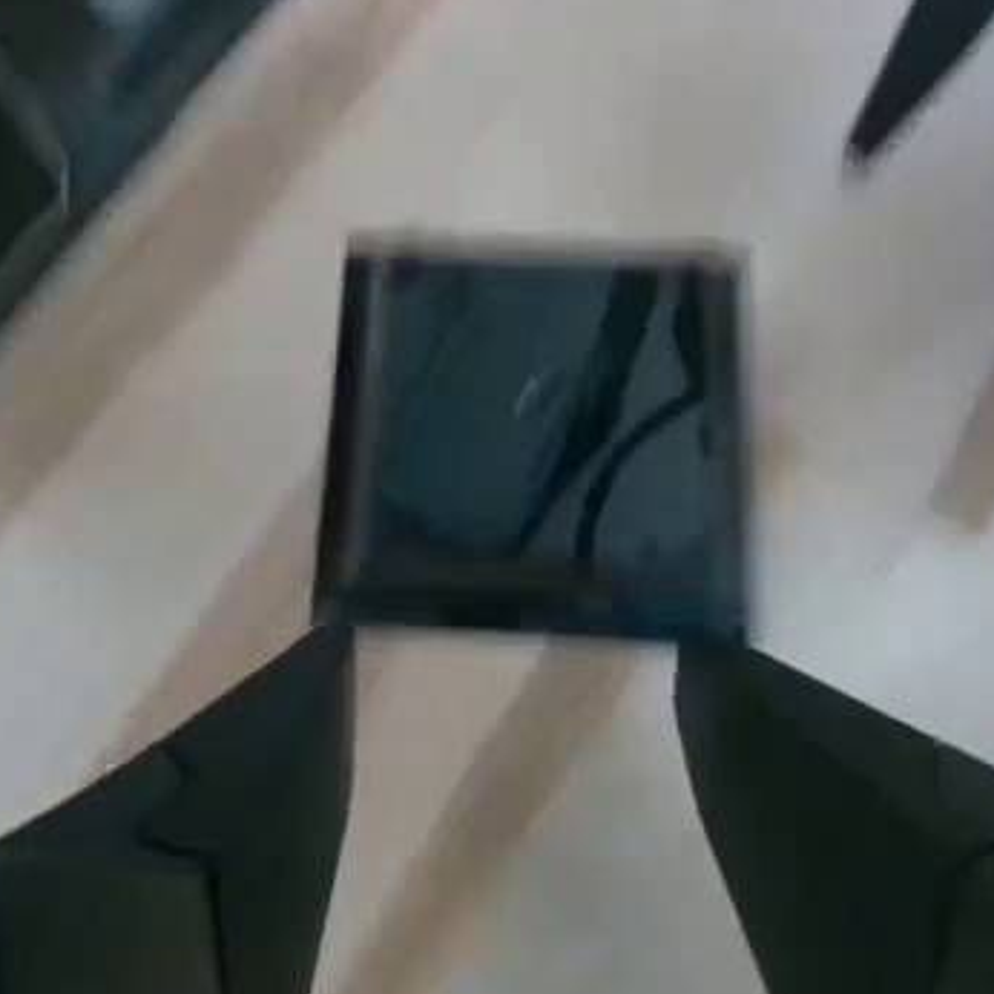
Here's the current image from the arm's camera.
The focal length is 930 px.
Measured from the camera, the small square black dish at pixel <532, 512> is 13.2 cm away.
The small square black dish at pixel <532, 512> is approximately 6.1 cm in width.
